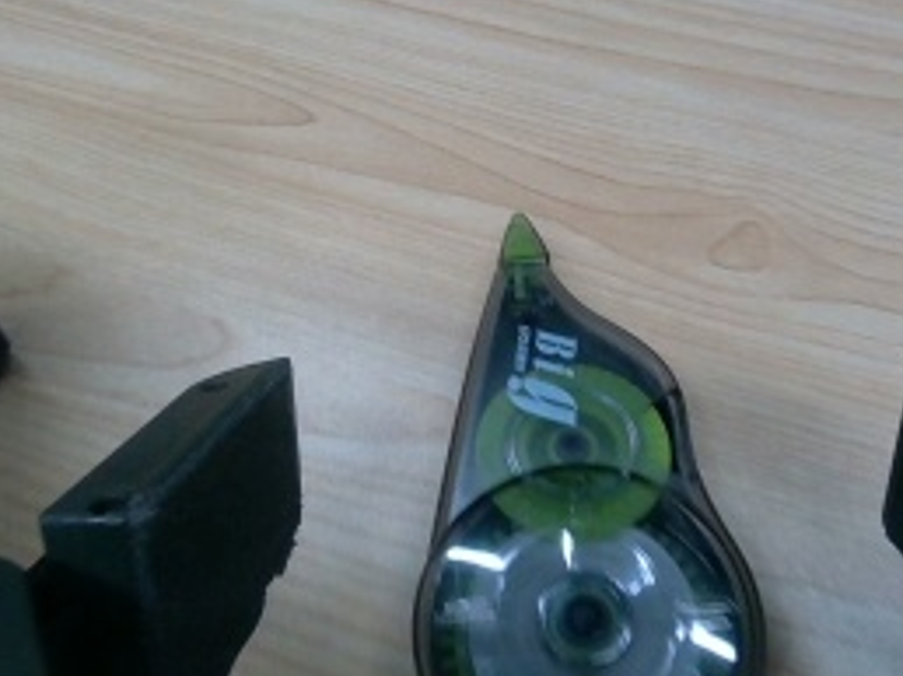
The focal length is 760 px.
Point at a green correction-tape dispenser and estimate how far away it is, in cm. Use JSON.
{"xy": [586, 607], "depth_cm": 10.6}
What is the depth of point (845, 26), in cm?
19.9
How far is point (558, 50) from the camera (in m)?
0.195
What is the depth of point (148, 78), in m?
0.192
